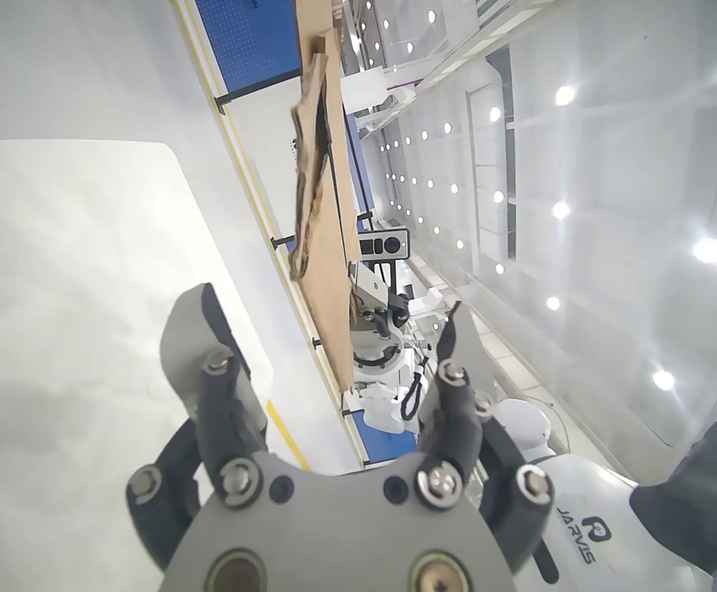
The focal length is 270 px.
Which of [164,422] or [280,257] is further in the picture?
[280,257]

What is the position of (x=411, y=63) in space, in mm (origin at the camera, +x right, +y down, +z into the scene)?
(1398, -4840, 5214)

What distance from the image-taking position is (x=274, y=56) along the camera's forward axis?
2.330 metres

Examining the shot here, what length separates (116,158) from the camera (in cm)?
35.6

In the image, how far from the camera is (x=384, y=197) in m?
7.593

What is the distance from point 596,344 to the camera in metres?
3.974

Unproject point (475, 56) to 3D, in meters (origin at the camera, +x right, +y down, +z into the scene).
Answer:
(2.493, -4.577, 4.702)

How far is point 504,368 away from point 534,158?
393.5 cm

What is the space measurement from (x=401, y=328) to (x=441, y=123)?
7544 mm

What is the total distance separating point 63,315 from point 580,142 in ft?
17.475

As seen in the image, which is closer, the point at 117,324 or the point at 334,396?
the point at 117,324

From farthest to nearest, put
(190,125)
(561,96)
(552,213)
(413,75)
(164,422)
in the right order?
(413,75), (552,213), (561,96), (190,125), (164,422)

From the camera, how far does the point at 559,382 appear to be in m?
4.805

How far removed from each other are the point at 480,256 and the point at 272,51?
5.513 m

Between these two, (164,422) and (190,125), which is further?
(190,125)

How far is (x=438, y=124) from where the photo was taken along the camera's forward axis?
20.325 ft

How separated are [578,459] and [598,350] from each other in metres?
5.066

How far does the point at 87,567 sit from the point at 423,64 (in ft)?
24.103

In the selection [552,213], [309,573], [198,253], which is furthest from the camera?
[552,213]

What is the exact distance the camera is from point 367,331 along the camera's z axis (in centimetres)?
24.1

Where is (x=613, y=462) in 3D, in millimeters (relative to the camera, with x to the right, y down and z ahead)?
(4380, 2621, 3934)

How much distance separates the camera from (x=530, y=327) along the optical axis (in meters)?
5.204

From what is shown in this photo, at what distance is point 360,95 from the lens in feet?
16.201
